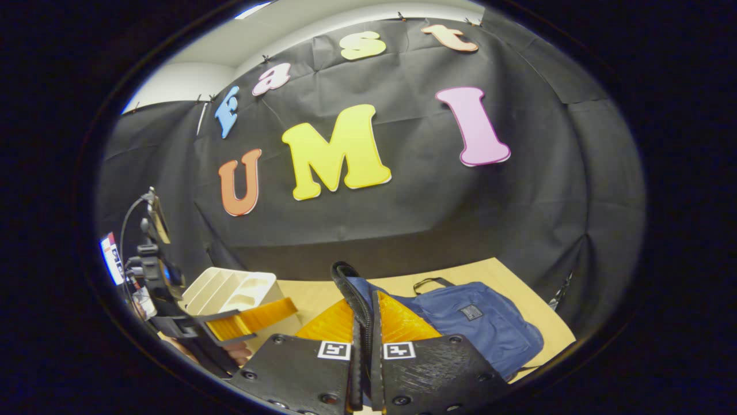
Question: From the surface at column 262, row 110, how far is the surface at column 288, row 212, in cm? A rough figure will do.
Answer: Approximately 53 cm

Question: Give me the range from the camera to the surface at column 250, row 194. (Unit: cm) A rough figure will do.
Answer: Approximately 68 cm

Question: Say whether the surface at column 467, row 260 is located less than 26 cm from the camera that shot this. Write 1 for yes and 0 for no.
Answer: 0

